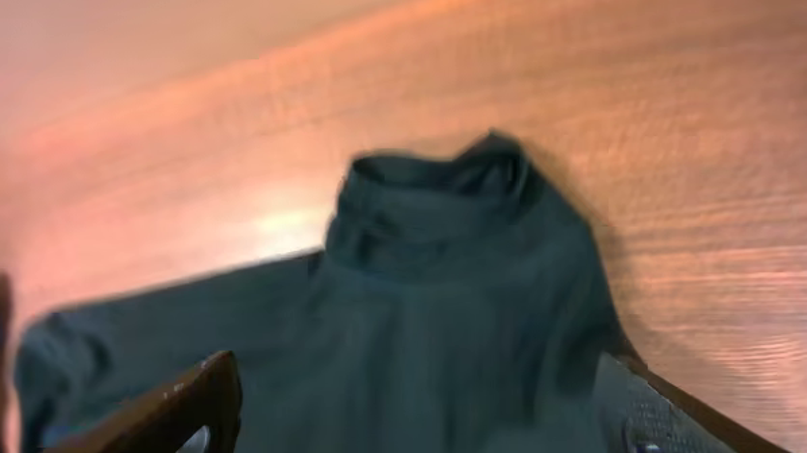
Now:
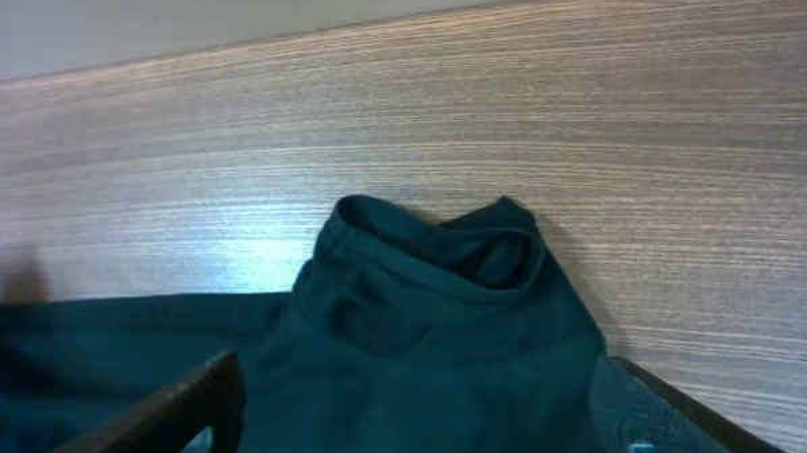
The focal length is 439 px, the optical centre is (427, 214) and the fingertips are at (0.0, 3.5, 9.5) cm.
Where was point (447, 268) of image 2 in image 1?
[451, 195]
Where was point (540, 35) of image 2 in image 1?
out of view
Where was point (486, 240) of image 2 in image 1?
[482, 167]
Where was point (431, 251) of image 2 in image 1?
[435, 184]
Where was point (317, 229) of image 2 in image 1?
[339, 190]
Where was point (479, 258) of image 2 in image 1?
[478, 182]
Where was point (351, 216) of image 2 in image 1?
[364, 170]
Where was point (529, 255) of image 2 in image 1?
[518, 170]
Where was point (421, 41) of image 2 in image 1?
[405, 23]
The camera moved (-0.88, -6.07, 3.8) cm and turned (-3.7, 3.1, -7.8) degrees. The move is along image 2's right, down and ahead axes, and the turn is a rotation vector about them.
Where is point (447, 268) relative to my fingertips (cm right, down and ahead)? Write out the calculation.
Same point in image 1: (451, 195)
Lens distortion: small
With the camera's turn undone = (451, 195) rotated by (3.7, -3.1, 7.8) degrees = (432, 168)
Parallax in y = 168 - 268 = -100 px
Pixels from centre = 168 - 214 = -46 px
Depth = (focal length · move down - pixels from centre · move ahead) / parallax = (439 · (-6.07) - (-46) · 3.8) / (-100) = (-2664.73 - (-174.8)) / (-100) = -2489.93 / (-100) = 24.9 cm
Right of the camera = (x - centre x) · depth / focal length = (447 - 427) · 24.9 / 439 = 1.1 cm
Down from the camera = (y - centre y) · depth / focal length = (268 - 214) · 24.9 / 439 = 3.1 cm
From the fingertips = (right, down, depth) - fingertips = (1.1, 3.1, 24.9) - (0.0, 3.5, 9.5) = (1.1, -0.4, 15.4) cm
Between the fingers? no
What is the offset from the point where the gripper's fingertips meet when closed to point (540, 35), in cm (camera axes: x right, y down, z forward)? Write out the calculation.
Same point in image 1: out of view, so can't triangulate
Depth by eye ≈ 28.7 cm
Right of the camera = (x - centre x) · depth / focal length = (540 - 427) · 28.7 / 439 = 7.4 cm
Down from the camera = (y - centre y) · depth / focal length = (35 - 214) · 28.7 / 439 = -11.7 cm
From the fingertips = (right, down, depth) - fingertips = (7.4, -11.7, 28.7) - (0.0, 3.5, 9.5) = (7.4, -15.2, 19.2) cm
Between the fingers? no
